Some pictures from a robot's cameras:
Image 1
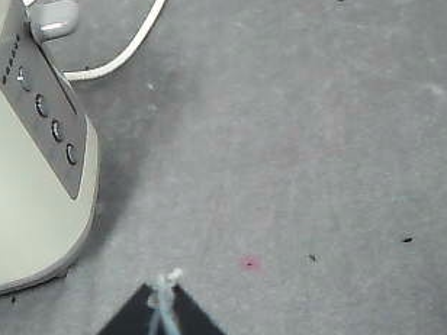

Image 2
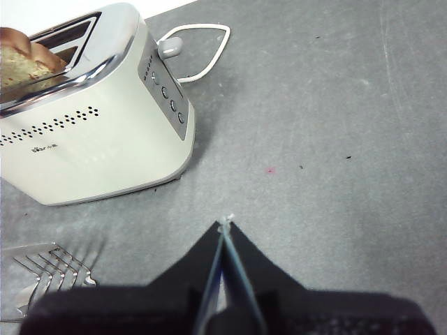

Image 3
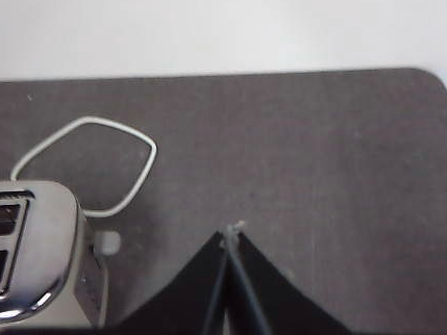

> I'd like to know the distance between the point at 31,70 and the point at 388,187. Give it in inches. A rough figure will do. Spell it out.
Twenty-six inches
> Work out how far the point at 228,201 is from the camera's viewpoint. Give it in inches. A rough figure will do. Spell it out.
Twenty-seven inches
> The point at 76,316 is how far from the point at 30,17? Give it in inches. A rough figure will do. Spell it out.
Twenty-one inches
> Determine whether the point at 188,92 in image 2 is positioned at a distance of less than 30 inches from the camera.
Yes
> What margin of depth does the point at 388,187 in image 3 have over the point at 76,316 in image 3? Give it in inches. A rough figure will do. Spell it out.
Nine inches
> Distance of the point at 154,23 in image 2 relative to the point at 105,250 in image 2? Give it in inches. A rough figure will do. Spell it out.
Twenty-two inches
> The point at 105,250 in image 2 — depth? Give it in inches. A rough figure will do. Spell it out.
Fifteen inches
